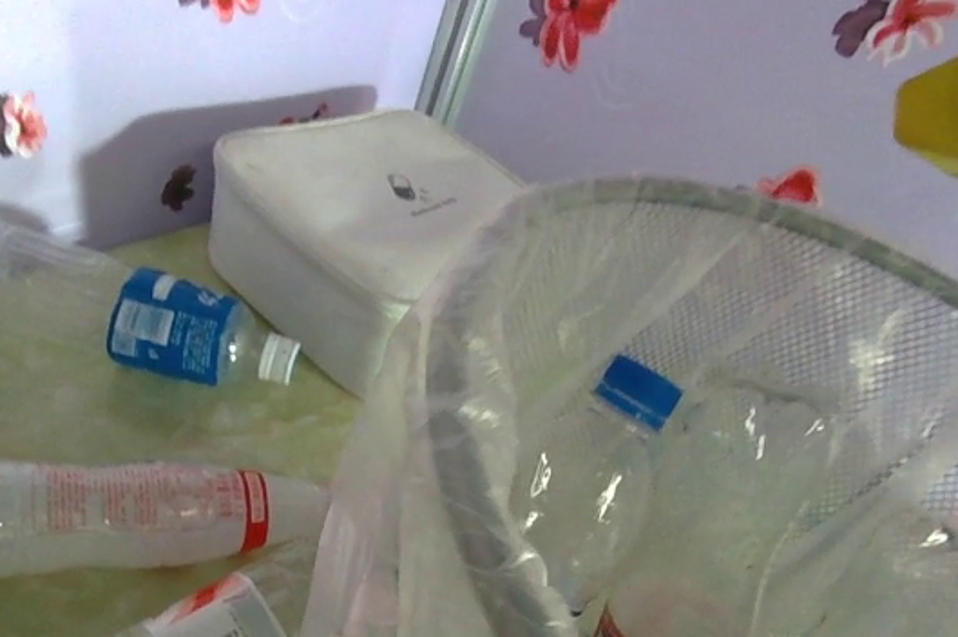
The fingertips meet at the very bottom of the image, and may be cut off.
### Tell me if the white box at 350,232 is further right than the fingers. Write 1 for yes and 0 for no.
0

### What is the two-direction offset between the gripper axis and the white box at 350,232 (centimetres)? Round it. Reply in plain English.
To line the gripper up with the white box at 350,232 in its own frame, it should move 7 centimetres to the left and 6 centimetres down.

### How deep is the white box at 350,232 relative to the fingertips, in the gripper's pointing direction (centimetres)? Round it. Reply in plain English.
The remaining forward travel before the fingers are even with the white box at 350,232 is 43 centimetres.

